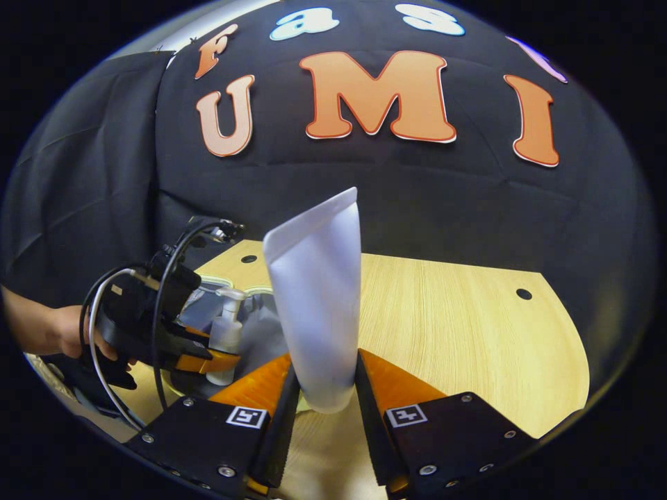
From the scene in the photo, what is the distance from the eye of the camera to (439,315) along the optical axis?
1.431 ft

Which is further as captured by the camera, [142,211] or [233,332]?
[142,211]

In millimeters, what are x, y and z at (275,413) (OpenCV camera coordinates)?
(-23, 77, 67)

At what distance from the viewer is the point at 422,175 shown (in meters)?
0.489

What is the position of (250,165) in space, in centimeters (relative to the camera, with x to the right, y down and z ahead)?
(-25.5, -30.0, 61.7)

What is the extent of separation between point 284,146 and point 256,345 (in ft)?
1.844

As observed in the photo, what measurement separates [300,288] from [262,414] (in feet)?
0.200

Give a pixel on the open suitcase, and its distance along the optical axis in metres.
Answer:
[255,305], 0.449 metres

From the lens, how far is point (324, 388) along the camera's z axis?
0.325ft

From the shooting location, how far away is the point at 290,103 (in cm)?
47.1

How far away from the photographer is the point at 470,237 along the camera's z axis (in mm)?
540

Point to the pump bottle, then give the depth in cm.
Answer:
(224,333), 25.8 cm

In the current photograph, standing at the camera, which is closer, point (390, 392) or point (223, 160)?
point (390, 392)

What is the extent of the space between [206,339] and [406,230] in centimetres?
55.4

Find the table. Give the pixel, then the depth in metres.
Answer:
(467, 326), 0.393 metres

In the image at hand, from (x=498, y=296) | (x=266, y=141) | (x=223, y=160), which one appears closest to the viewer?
(x=498, y=296)

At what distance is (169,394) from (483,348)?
1.919 feet

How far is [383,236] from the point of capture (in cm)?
63.4

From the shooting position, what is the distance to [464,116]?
1.176 ft

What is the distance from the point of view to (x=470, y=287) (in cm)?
51.4
